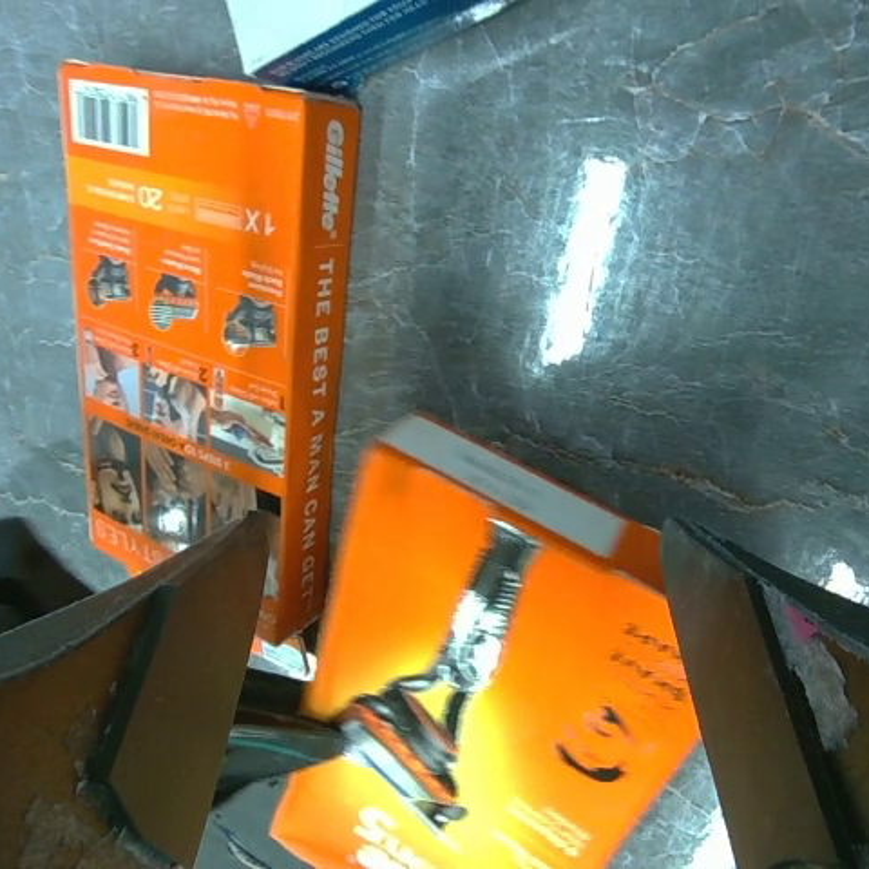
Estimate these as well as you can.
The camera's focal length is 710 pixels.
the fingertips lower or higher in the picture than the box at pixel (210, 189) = lower
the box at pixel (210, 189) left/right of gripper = left
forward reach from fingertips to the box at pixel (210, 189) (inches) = 4.0
